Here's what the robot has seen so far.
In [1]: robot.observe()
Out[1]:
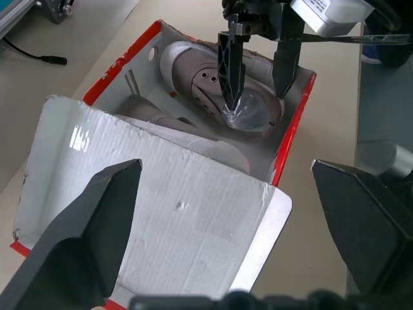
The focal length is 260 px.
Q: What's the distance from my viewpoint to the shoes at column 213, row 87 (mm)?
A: approx. 271 mm
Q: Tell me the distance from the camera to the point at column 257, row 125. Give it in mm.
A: approx. 265 mm
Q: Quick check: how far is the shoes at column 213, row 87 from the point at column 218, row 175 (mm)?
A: approx. 105 mm
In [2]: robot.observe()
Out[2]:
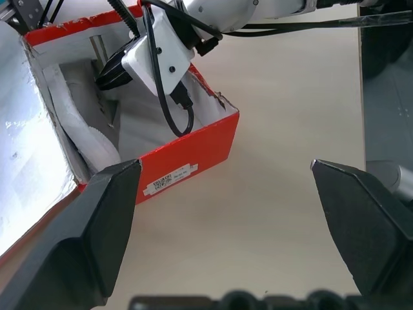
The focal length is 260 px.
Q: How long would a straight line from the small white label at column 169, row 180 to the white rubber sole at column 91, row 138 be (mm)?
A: approx. 84 mm
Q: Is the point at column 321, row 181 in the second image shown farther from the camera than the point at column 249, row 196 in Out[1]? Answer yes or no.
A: no
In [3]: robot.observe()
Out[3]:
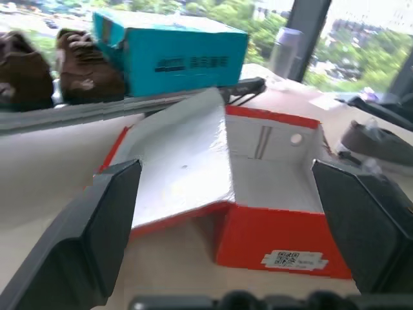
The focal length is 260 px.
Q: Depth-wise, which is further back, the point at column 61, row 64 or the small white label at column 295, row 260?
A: the point at column 61, row 64
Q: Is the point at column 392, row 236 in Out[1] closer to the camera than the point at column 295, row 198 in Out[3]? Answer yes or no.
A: yes
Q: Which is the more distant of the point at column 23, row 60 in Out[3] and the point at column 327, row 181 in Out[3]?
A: the point at column 23, row 60 in Out[3]
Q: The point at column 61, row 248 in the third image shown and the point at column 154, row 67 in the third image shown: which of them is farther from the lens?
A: the point at column 154, row 67 in the third image shown
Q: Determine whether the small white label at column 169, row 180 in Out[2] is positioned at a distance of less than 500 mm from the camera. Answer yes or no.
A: yes
